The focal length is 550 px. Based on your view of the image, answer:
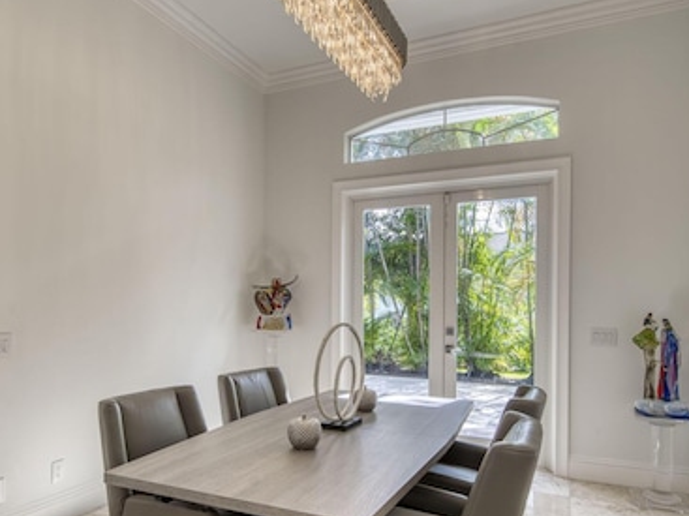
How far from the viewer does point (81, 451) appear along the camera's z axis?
3.01 metres

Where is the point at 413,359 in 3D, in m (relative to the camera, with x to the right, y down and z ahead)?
(0.55, 0.85, 4.54)

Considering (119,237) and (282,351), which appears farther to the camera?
(282,351)

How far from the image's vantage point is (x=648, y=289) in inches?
151

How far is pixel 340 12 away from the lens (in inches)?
92.6

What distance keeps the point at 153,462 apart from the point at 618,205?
11.3 ft

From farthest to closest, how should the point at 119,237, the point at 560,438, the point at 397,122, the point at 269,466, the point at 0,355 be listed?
1. the point at 397,122
2. the point at 560,438
3. the point at 119,237
4. the point at 0,355
5. the point at 269,466

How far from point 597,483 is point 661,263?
153 cm

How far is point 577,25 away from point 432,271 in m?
1.97

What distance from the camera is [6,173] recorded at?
8.65 feet

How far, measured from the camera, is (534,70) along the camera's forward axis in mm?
4228

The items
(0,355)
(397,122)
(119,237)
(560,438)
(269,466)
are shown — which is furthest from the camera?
(397,122)

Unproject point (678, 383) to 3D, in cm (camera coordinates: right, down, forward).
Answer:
(210, 82, 367)

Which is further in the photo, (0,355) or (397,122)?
(397,122)

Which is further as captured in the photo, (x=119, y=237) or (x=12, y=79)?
(x=119, y=237)

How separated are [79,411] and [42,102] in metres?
1.73

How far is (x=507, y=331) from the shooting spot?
428 cm

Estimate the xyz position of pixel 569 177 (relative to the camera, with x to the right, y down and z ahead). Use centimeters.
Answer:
(154, -54, 405)

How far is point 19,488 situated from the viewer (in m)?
2.62

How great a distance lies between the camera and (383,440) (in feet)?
7.12

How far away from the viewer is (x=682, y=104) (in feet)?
12.6

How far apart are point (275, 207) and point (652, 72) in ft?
9.59

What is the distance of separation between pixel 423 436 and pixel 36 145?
7.94 ft
